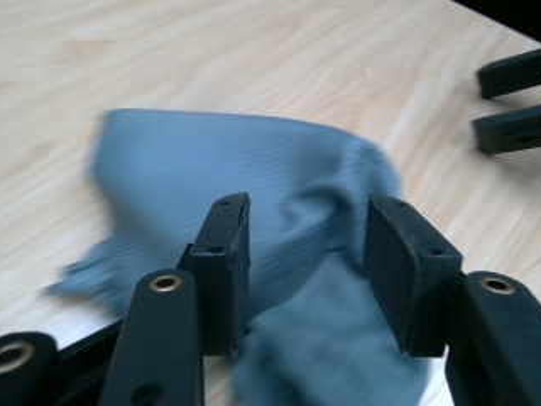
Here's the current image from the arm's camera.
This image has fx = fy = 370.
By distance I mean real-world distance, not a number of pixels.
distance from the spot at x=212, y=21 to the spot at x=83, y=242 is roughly 201 millimeters
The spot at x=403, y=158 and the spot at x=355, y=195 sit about 94 millimeters from each other.
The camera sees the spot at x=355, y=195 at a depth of 143 millimeters.
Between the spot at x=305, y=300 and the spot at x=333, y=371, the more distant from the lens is the spot at x=305, y=300.
